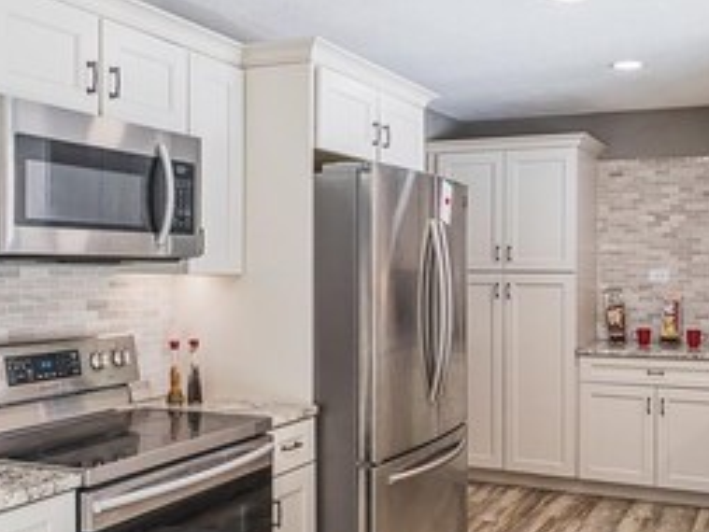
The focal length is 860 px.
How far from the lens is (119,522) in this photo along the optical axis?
7.23 feet

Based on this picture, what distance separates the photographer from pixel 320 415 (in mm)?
3127

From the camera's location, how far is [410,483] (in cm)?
325

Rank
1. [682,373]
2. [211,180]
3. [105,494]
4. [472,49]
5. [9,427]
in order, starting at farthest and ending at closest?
1. [682,373]
2. [472,49]
3. [211,180]
4. [9,427]
5. [105,494]

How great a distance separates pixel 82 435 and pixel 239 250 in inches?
37.0

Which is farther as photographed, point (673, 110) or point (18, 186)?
point (673, 110)

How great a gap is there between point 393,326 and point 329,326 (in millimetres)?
240

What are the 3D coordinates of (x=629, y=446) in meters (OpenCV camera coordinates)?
(1.59, 1.04, 4.78)

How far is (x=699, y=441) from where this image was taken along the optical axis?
15.0 feet

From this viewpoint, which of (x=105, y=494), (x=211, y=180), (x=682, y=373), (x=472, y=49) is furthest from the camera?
(x=682, y=373)

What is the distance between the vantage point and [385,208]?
10.2 feet

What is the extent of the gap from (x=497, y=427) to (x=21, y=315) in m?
3.18

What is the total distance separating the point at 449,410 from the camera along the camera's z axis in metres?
3.54

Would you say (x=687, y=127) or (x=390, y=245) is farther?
(x=687, y=127)

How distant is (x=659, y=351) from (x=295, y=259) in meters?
2.72

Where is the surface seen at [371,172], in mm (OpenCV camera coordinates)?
(72, -330, 3053)

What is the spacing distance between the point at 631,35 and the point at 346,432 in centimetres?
204

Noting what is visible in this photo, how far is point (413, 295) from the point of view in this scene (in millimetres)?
3266

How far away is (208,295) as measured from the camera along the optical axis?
331 centimetres

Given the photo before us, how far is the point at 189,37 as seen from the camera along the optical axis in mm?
2962

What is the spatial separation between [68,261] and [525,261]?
318cm

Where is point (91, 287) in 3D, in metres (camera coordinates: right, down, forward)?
(-0.86, 0.07, 3.00)

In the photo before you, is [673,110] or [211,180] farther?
[673,110]
